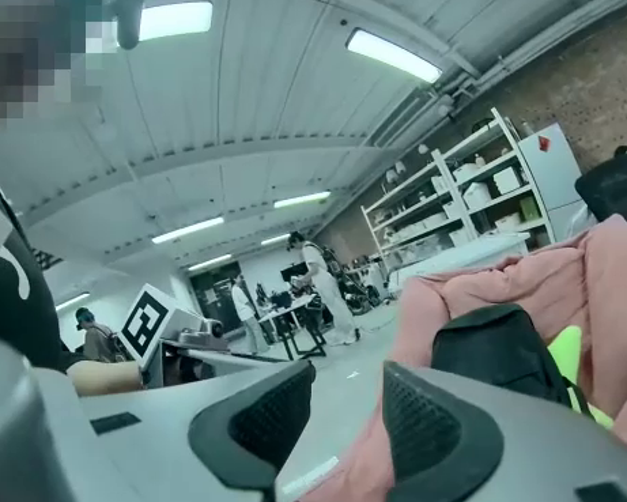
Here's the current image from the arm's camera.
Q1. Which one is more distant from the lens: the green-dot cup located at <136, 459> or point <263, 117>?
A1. There isn't a green-dot cup in this view.

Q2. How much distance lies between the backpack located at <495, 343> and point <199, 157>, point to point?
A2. 3.07 metres

